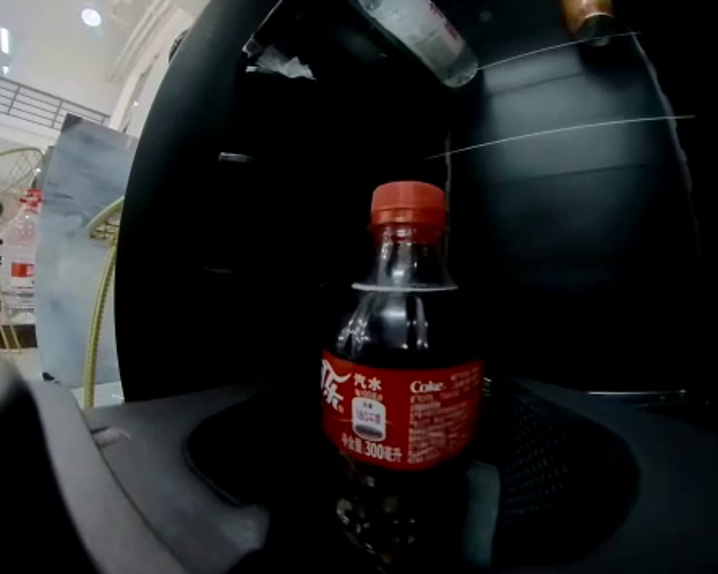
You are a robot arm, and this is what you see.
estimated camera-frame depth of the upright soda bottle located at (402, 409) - 6 centimeters.
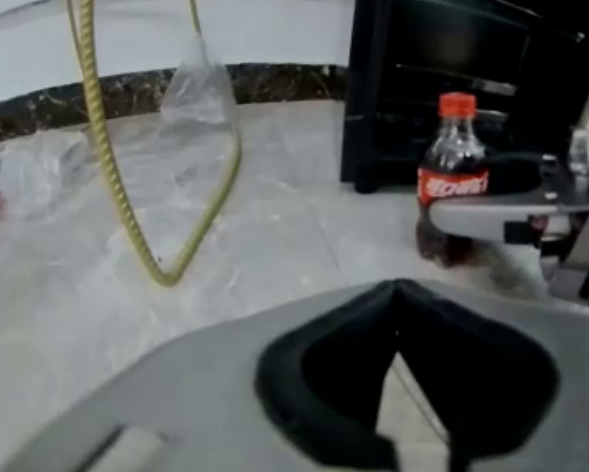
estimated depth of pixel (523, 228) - 12 centimeters.
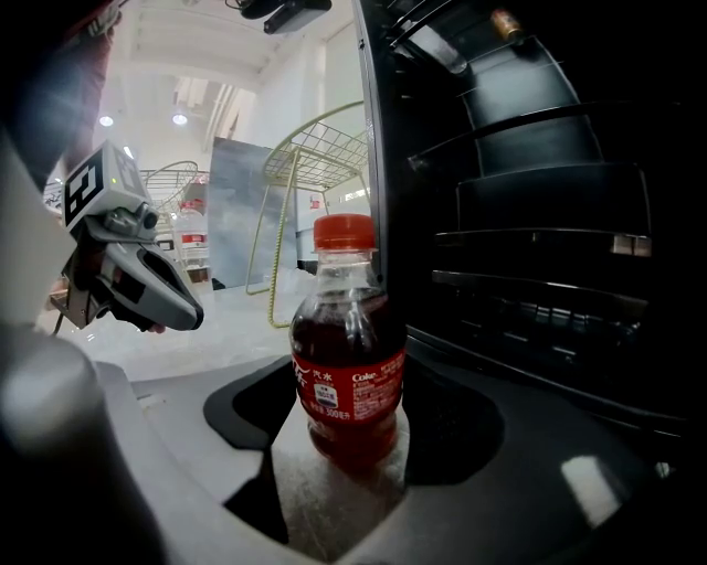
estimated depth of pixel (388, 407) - 7 centimeters.
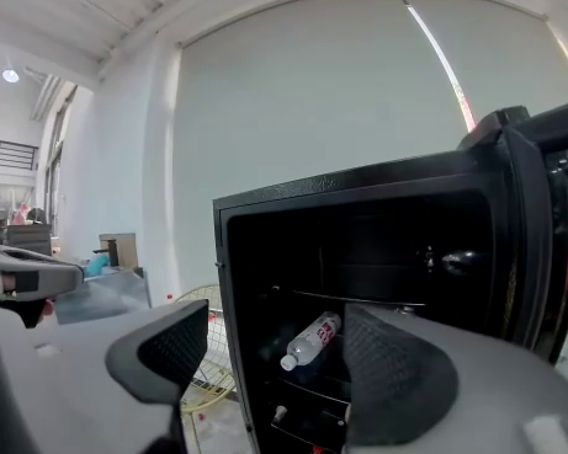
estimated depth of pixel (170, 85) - 95 centimeters.
